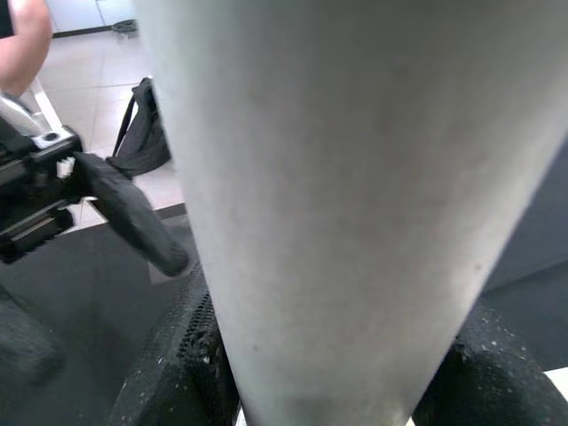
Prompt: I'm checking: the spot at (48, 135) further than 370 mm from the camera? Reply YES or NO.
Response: NO

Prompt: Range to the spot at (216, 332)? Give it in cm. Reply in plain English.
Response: Along the camera's viewing axis, the spot at (216, 332) is 6.3 cm out.

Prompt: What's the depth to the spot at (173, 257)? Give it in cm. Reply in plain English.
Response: The range from the camera to the spot at (173, 257) is 16.4 cm.

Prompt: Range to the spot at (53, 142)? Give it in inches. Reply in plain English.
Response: Relative to the camera, the spot at (53, 142) sits at a depth of 6.1 in.

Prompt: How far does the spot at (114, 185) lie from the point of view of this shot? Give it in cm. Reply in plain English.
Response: From where the picture was taken, the spot at (114, 185) is about 16.2 cm away.

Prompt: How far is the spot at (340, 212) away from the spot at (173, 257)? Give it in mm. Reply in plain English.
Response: The spot at (173, 257) lies at a distance from the spot at (340, 212) of about 138 mm.

